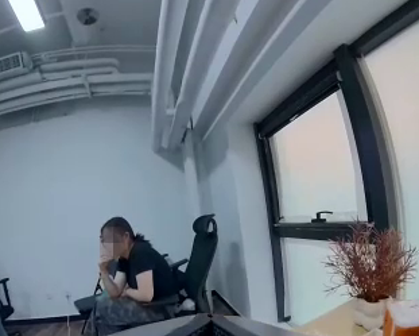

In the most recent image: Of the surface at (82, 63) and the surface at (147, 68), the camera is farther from the surface at (147, 68).
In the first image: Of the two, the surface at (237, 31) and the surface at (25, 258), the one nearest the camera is the surface at (237, 31).
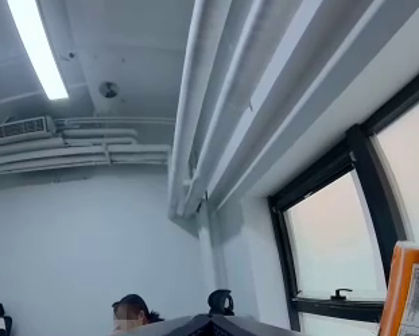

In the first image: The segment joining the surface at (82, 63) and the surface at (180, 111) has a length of 1.41 m.
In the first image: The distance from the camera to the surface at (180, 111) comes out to 1.71 m.
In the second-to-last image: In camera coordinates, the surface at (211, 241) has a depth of 1.32 m.
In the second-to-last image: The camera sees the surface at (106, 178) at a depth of 2.26 m.
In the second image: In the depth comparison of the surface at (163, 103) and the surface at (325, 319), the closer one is the surface at (325, 319).
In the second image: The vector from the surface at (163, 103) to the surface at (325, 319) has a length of 2.69 m.
